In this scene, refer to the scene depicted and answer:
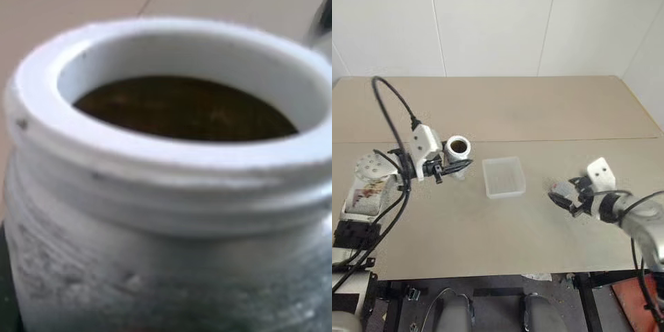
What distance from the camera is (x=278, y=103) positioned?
0.07 m

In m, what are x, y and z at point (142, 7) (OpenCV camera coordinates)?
(-0.027, -0.179, 0.525)

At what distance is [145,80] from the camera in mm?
67

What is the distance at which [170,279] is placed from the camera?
52mm

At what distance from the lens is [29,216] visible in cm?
5.4

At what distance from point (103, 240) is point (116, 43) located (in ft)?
0.09

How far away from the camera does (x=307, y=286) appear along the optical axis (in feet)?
0.19

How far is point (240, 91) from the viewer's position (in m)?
0.07

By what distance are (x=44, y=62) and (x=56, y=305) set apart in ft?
0.10

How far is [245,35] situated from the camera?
2.56 inches

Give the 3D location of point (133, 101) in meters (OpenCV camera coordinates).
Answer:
(-0.005, -0.009, 0.069)

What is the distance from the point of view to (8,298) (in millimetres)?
62

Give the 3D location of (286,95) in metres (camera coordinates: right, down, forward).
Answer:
(0.016, -0.010, 0.065)

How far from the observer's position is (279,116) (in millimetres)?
67
